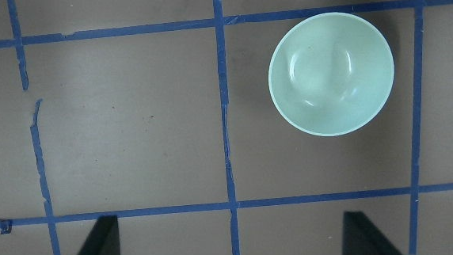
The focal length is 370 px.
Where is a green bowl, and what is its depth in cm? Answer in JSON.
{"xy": [330, 72], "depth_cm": 44.8}
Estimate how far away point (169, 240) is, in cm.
50.0
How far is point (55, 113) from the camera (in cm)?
46.7
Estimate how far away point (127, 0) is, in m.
0.439
